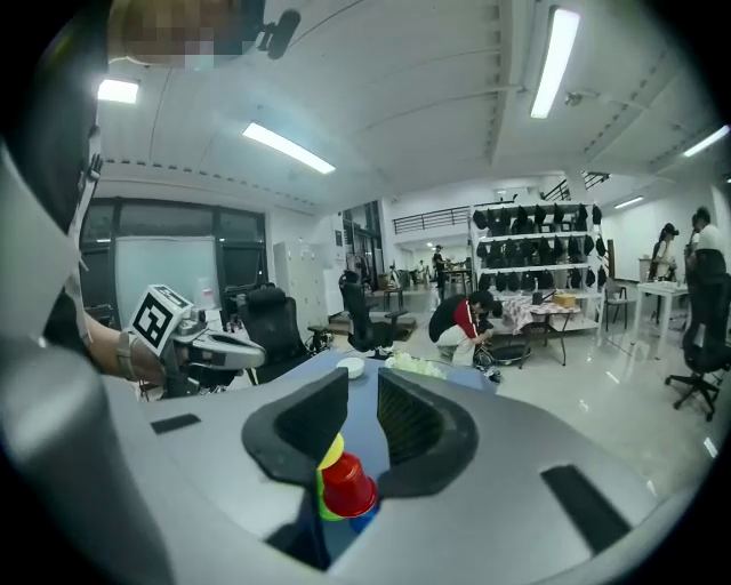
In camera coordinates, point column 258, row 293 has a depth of 53.9 inches.
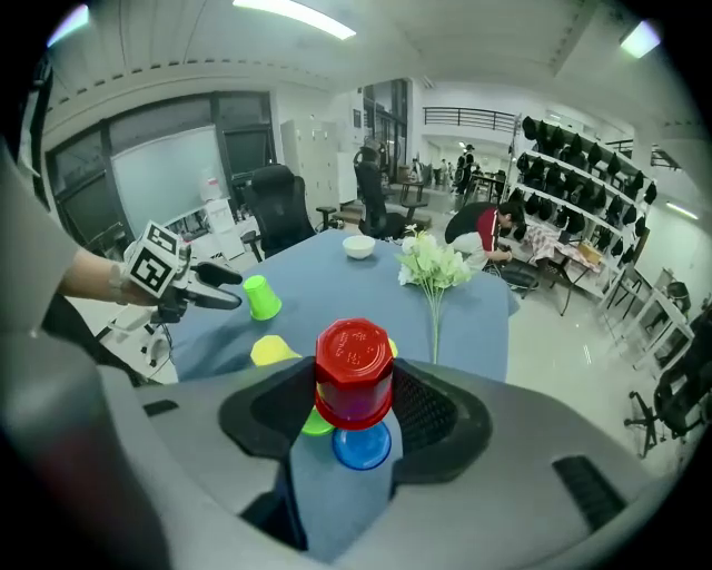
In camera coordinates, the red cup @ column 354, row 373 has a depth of 3.4 inches.
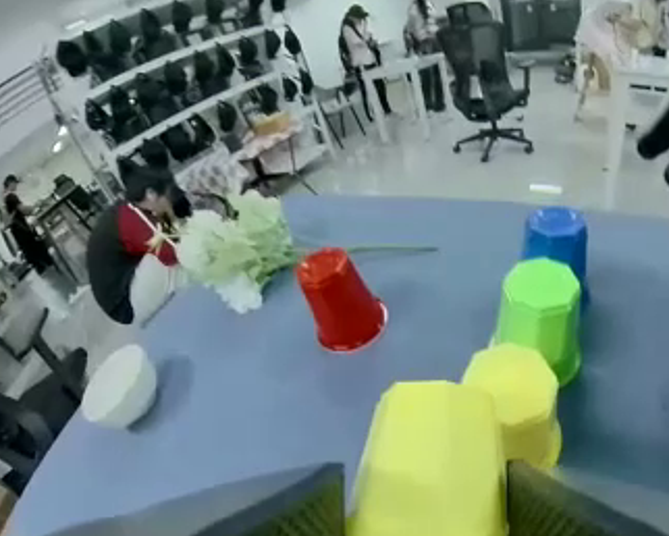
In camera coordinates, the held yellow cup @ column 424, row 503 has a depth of 3.3 inches.
